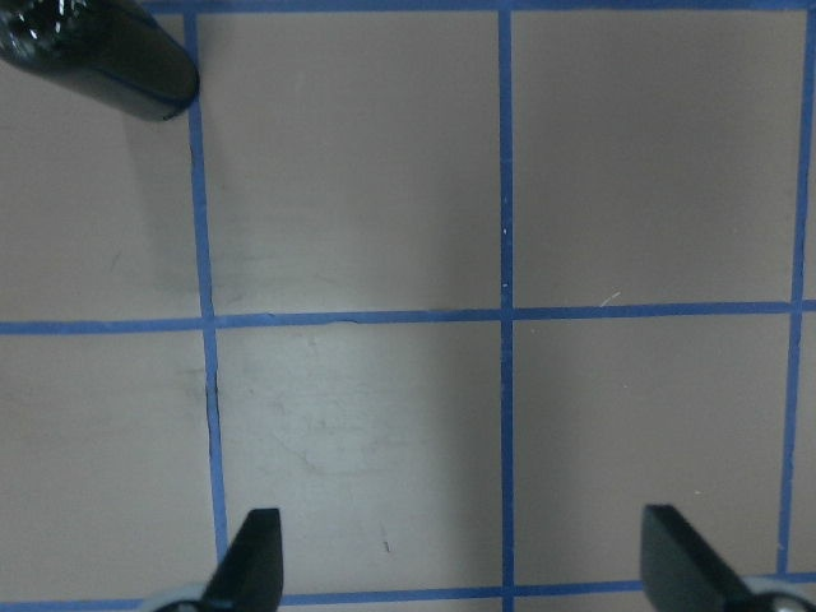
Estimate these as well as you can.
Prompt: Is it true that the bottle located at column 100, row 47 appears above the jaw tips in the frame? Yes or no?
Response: Yes.

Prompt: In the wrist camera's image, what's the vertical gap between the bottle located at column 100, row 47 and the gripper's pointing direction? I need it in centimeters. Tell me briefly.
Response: The bottle located at column 100, row 47 is 18.0 cm up.

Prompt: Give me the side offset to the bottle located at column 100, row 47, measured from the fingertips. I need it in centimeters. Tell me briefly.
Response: Probably 18.0 cm to the left.

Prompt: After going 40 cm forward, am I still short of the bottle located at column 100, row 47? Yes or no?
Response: no

